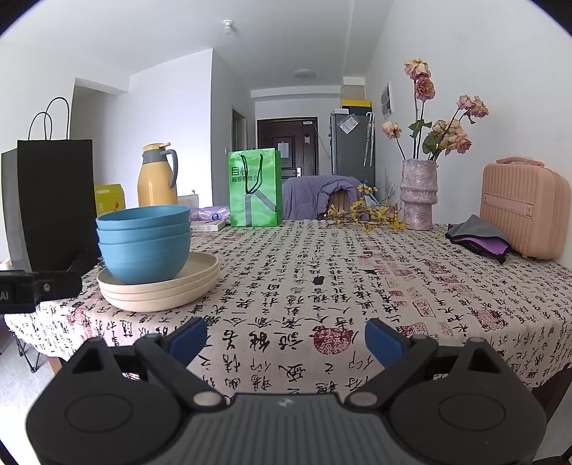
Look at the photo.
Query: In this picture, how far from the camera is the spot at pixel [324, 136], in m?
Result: About 4.871 m.
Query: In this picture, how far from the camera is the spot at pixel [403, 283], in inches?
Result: Roughly 16.2 in from the viewpoint.
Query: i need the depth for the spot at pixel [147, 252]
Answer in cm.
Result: Approximately 31.3 cm.
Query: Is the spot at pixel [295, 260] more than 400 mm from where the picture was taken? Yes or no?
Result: Yes.
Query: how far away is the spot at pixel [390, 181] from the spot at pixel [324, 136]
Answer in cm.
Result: My estimate is 282.1 cm.
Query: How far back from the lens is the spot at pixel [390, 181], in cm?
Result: Close to 258.9 cm.
